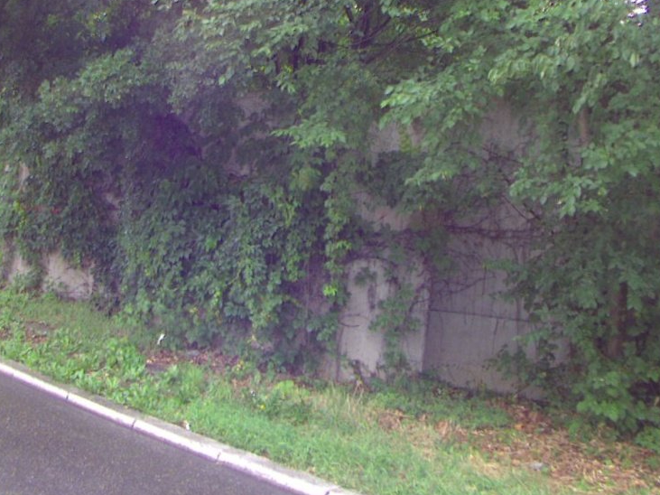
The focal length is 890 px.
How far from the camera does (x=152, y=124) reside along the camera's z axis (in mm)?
10774

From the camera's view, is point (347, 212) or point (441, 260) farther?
point (441, 260)

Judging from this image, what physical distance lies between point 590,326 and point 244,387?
126 inches

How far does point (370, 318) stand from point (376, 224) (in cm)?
96

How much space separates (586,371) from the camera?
8.89 meters

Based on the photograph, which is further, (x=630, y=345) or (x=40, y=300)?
(x=40, y=300)

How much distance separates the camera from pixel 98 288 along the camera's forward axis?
1307 centimetres

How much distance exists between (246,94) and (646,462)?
521cm

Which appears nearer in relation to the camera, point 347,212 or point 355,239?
point 347,212

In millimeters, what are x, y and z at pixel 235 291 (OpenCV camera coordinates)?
(-989, 438, 9201)

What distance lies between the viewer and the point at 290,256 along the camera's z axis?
9.19m

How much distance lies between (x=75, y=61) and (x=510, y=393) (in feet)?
20.5

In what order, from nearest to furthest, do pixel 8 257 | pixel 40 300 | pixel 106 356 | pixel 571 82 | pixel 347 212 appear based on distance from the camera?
pixel 571 82
pixel 347 212
pixel 106 356
pixel 40 300
pixel 8 257

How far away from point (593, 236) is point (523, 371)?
6.35 ft

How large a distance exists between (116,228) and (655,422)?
25.8 ft

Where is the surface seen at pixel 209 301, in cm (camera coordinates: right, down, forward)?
(-136, 58, 991)

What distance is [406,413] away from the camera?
27.7 feet

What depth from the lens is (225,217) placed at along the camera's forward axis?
9753mm

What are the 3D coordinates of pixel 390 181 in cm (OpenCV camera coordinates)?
(57, -63, 895)

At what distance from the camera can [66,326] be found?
10.6m

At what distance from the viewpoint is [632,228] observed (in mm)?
7418

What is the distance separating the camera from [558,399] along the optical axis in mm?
9264

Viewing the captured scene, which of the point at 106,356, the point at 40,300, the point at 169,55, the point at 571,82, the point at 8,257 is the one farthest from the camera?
the point at 8,257
